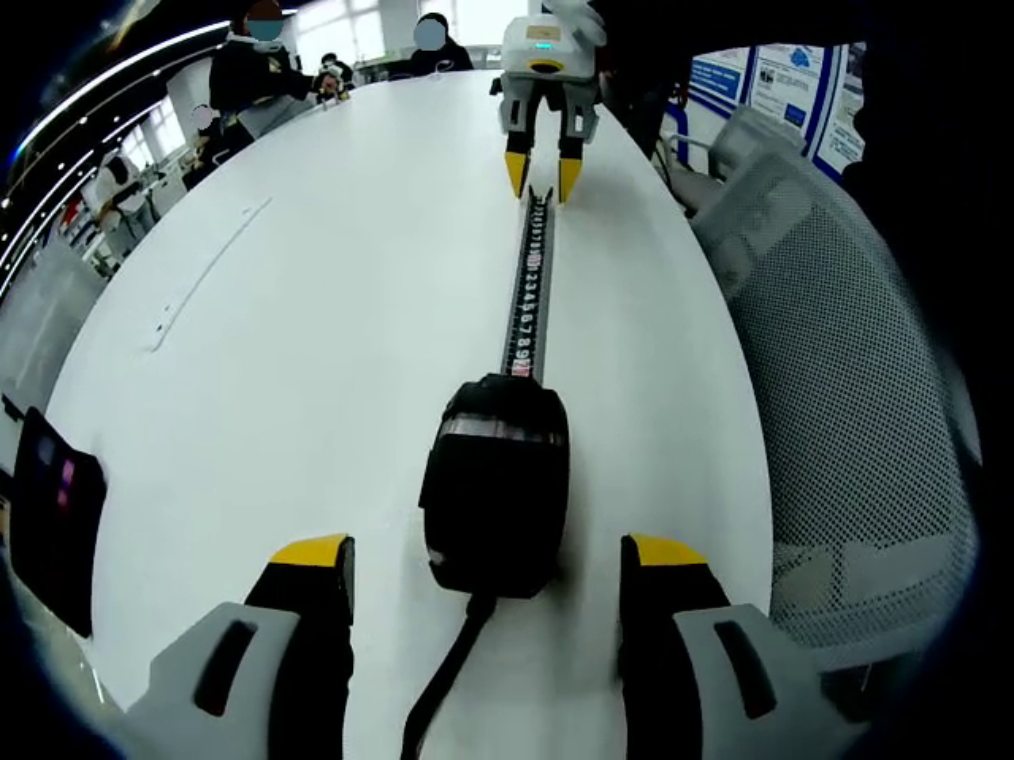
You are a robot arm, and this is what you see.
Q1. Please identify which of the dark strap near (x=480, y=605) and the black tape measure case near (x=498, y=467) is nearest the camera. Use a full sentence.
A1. The dark strap near (x=480, y=605) and the black tape measure case near (x=498, y=467) differ in depth, and the closer of them is the black tape measure case.

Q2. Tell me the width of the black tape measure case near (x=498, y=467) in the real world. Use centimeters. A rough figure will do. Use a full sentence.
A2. To grasp the black tape measure case near (x=498, y=467), the gripper must open about 4 centimeters.

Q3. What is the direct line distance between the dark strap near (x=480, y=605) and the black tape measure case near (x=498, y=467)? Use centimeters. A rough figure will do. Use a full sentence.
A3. The direct distance between the dark strap near (x=480, y=605) and the black tape measure case near (x=498, y=467) works out to 9 centimeters.

